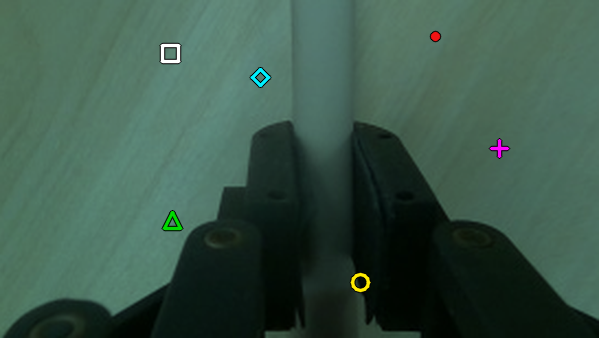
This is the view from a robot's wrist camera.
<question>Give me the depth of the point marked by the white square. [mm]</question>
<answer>123</answer>
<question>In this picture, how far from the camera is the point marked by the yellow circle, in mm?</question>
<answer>85</answer>
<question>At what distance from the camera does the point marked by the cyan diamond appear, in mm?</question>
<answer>123</answer>
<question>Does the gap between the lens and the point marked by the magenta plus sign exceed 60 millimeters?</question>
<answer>Yes</answer>
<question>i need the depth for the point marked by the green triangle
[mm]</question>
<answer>125</answer>
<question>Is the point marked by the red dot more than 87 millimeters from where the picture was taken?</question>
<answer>Yes</answer>
